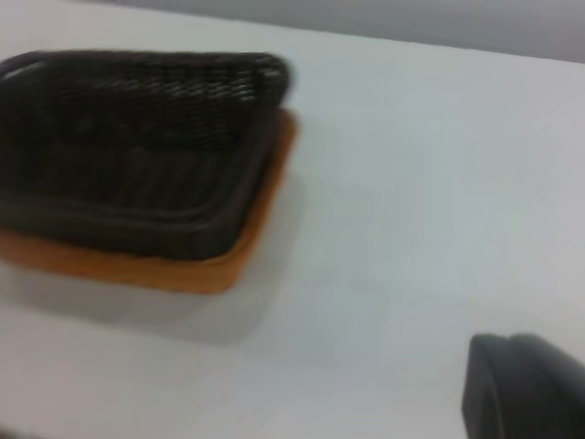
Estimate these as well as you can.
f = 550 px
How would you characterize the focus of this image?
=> Noticeably blurry.
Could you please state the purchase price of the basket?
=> Price cannot be determined.
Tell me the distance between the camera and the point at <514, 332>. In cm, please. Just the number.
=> 37
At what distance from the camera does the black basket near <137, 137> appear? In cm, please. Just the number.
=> 52
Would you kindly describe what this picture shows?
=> The picture shows a dark, empty basket resting on an orange-brown basket or tray at the left of a white surface, with part of a dark gripper visible at the lower right.
